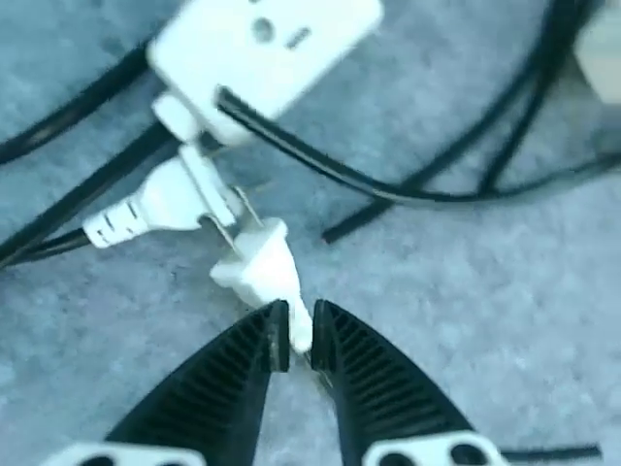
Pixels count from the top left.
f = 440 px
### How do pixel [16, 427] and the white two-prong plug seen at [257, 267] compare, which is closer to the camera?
the white two-prong plug seen at [257, 267]

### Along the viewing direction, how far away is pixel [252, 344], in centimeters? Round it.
11 centimeters

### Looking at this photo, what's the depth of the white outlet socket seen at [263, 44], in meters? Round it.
0.10 meters

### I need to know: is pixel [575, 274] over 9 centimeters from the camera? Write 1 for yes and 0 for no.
1

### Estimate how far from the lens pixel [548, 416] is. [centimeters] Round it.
16 centimeters

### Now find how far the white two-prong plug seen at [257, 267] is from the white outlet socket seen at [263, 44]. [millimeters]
54 millimeters

